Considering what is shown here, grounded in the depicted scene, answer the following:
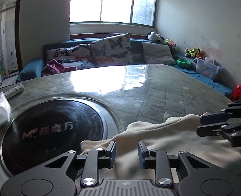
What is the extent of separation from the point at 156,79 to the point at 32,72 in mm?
1079

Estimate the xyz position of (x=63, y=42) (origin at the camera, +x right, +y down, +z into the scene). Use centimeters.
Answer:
(-79.3, -79.0, 158.1)

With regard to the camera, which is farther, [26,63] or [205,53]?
[205,53]

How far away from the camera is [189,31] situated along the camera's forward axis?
205.6cm

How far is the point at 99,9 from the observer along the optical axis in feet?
7.37

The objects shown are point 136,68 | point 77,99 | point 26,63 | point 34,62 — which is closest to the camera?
point 77,99

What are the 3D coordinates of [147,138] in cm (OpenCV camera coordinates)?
(4.1, 6.2, 18.8)

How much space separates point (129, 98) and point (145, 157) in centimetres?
24.0

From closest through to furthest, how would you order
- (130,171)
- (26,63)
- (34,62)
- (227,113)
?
1. (130,171)
2. (227,113)
3. (34,62)
4. (26,63)

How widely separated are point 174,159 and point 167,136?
109mm

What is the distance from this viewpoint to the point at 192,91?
16.29 inches

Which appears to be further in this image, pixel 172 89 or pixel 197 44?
pixel 197 44

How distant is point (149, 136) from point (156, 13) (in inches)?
136.46

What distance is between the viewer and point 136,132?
19.4 centimetres

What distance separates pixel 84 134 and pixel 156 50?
2.21 meters

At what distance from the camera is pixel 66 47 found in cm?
161.7

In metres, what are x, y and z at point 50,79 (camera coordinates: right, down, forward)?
(-0.264, -0.073, 0.437)

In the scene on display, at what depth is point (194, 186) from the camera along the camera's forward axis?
44 mm

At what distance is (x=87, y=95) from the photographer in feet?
1.12

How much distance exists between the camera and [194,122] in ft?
0.72

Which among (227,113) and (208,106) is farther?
(208,106)

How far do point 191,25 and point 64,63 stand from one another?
2.33 meters

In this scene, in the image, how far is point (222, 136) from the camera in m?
0.14
